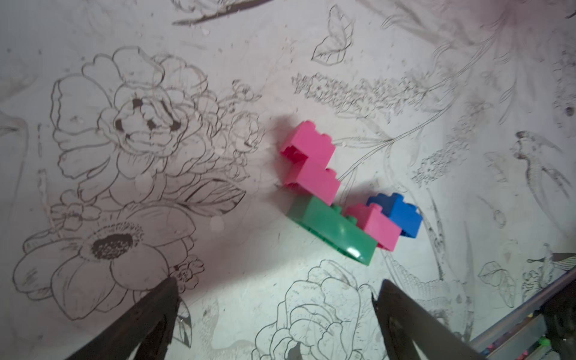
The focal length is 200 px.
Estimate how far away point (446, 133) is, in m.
0.229
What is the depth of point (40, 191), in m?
0.124
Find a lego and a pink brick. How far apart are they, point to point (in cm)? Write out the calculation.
Lego: at (319, 218), depth: about 14.1 cm
Pink brick: at (376, 225), depth: about 15.4 cm
Offset in the image plane: about 4.8 cm
Depth offset = 15.4 - 14.1 = 1.3 cm
Straight-line distance = sqrt(offset in the image plane^2 + depth offset^2) = sqrt(4.8^2 + 1.3^2) = 5.0 cm
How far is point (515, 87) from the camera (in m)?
0.276
